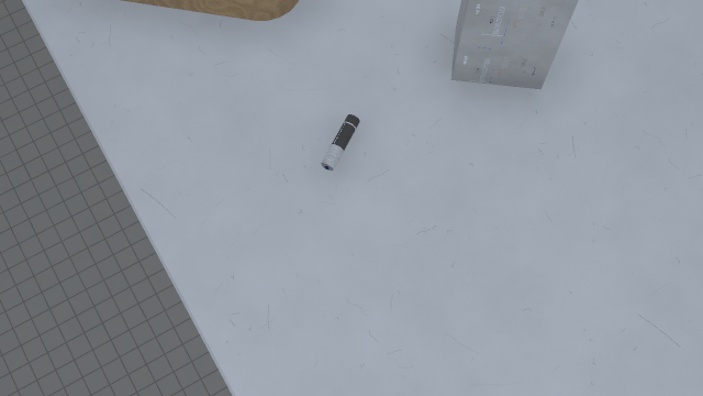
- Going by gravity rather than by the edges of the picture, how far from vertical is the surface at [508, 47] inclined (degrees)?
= 0
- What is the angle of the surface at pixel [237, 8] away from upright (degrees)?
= 0
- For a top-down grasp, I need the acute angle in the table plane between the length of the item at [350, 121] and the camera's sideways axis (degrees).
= 64
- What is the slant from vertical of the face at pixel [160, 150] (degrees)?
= 90
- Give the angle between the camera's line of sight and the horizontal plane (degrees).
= 69
